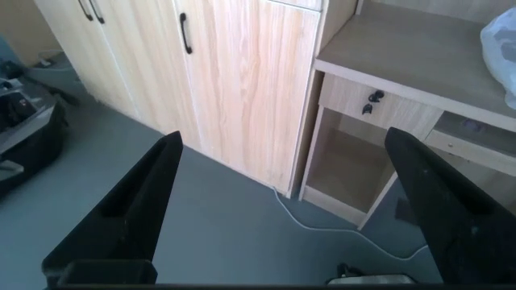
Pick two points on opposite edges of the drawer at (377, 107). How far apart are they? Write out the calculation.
True size ~ 28.6 cm
Opposite edges: (321, 89), (433, 125)
Size in pixels = sqrt((433 - 321)**2 + (125 - 89)**2) = 118 px
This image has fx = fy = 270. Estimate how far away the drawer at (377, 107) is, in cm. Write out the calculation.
Depth = focal length * true size / size in pixels = 270 * 28.6 / 118 = 65.4 cm
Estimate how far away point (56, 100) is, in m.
1.191
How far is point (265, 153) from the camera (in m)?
1.007
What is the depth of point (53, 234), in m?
1.058
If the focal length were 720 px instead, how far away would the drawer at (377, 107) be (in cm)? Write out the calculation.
Depth = focal length * true size / size in pixels = 720 * 28.6 / 118 = 174.5 cm
